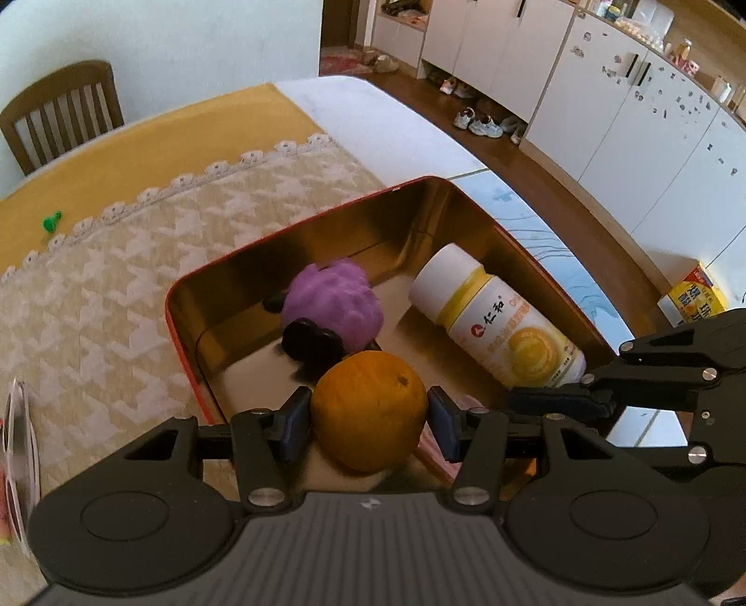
(1) narrower than 3 cm, the orange at pixel (369,407)?
Solution: Nope.
(2) Tell which is farther away: the cream patterned cloth or the yellow table runner at pixel (141,156). Reply in plain English.
Solution: The yellow table runner, I'd say.
